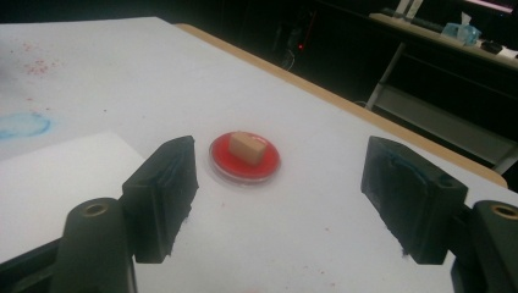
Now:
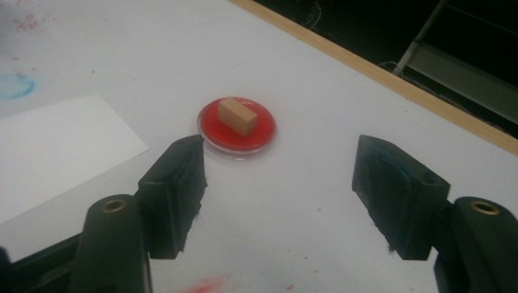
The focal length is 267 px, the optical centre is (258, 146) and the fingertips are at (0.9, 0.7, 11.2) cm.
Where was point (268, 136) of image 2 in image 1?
[274, 165]
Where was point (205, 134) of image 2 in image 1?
[217, 163]
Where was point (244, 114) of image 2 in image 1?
[255, 145]
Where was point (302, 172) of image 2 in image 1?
[307, 197]
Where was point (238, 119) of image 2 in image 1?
[249, 149]
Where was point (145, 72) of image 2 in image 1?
[154, 111]
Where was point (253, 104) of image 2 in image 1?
[258, 138]
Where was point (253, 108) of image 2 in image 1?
[260, 140]
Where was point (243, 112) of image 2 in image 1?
[253, 143]
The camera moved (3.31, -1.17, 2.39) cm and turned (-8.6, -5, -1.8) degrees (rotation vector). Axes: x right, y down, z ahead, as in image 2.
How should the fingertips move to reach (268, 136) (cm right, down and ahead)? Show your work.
Match in image 1: (274, 165)
Lens distortion: small
With the camera's turn undone = (274, 165) rotated by (8.6, 5, 1.8) degrees = (298, 126)
Shift in x = 298 - 268 = 30 px
Pixels from centre = 298 - 258 = 40 px
Depth = (focal length * move right - pixels from centre * move ahead) / shift = (267 * 3.31 - 40 * 2.39) / 30 = (883.77 - 95.6) / 30 = 788.17 / 30 = 26.3 cm
Right of the camera = (x - centre x) * depth / focal length = (268 - 258) * 26.3 / 267 = 1.0 cm
Down from the camera = (y - centre y) * depth / focal length = (136 - 146) * 26.3 / 267 = -1.0 cm
From the fingertips = (right, down, depth) - fingertips = (1.0, -1.0, 26.3) - (0.9, 0.7, 11.2) = (0.1, -1.7, 15.1) cm
Between the fingers? no
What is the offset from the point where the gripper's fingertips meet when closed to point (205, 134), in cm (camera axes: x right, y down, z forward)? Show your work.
Match in image 1: (217, 163)
Lens distortion: small
With the camera's turn undone = (217, 163) rotated by (8.6, 5, 1.8) degrees = (241, 122)
Shift in x = 241 - 205 = 36 px
Pixels from centre = 241 - 258 = -17 px
Depth = (focal length * move right - pixels from centre * move ahead) / shift = (267 * 3.31 - (-17) * 2.39) / 36 = (883.77 - (-40.63)) / 36 = 924.4 / 36 = 25.7 cm
Right of the camera = (x - centre x) * depth / focal length = (205 - 258) * 25.7 / 267 = -5.1 cm
Down from the camera = (y - centre y) * depth / focal length = (134 - 146) * 25.7 / 267 = -1.2 cm
From the fingertips = (right, down, depth) - fingertips = (-5.1, -1.2, 25.7) - (0.9, 0.7, 11.2) = (-6.0, -1.9, 14.5) cm
Between the fingers? no
